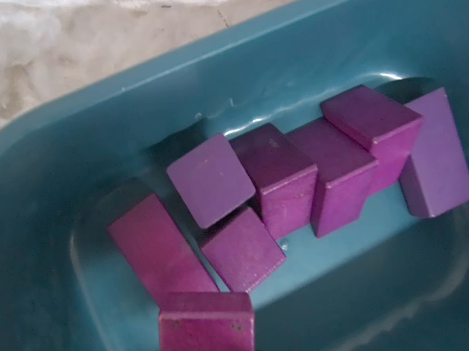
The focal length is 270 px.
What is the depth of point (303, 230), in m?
0.149
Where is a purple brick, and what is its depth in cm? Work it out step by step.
Pixel: (211, 181)
Endpoints: (193, 150), (230, 212)
Size in pixels = sqrt((230 - 193)^2 + (212 - 150)^2) = 72 px
Real size: about 2.9 cm
Depth = focal length * real size / size in pixels = 270 * 2.9 / 72 = 10.9 cm
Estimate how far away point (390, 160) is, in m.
0.131
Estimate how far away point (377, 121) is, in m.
0.127
